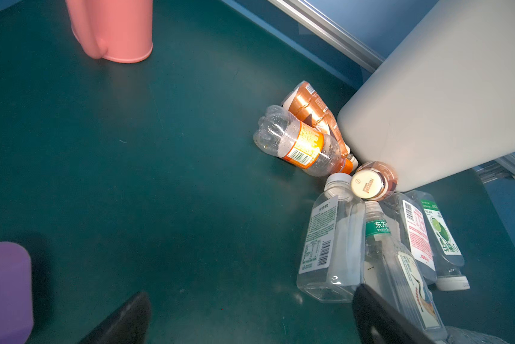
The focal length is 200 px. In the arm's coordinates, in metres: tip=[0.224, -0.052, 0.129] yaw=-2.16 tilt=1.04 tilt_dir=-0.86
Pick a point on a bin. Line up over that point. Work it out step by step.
Bin: at (447, 92)
Where the gripper would land: (193, 298)
Gap right in the image ≈ 0.273 m
Gap up in the image ≈ 0.218 m
Image right, in the arm's axes = (cos(yaw), sin(yaw)) = (cos(-2.16), sin(-2.16)) = (-0.556, -0.831)
Image up, in the arm's axes = (-sin(yaw), cos(yaw)) = (0.831, -0.556)
Move = gap right · image right + gap up · image up = 0.273 · (-0.556, -0.831) + 0.218 · (0.831, -0.556) = (0.029, -0.348) m
Goal = tip + move = (0.224, -0.052) + (0.029, -0.348) = (0.253, -0.400) m
Distance to move = √(0.029² + (-0.348)²) = 0.349 m
Already lined up (within 0.02 m)? 0.349 ≥ 0.02, so no
